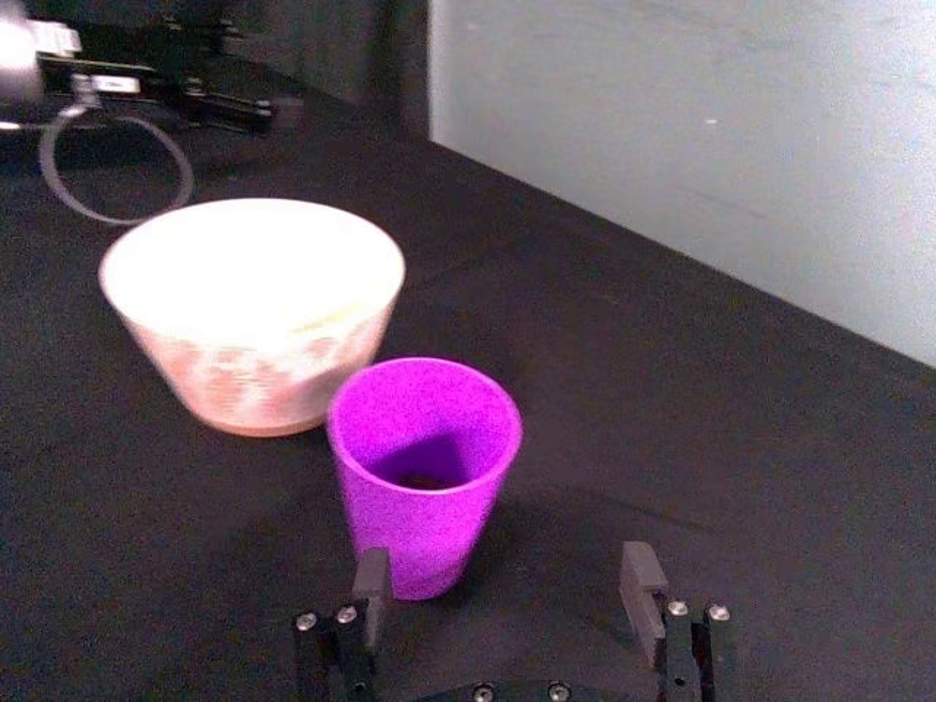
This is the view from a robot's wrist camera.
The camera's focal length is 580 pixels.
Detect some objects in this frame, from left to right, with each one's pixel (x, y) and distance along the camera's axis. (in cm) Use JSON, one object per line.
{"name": "white bowl", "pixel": [253, 312], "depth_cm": 33.8}
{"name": "purple cup", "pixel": [424, 449], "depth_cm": 24.6}

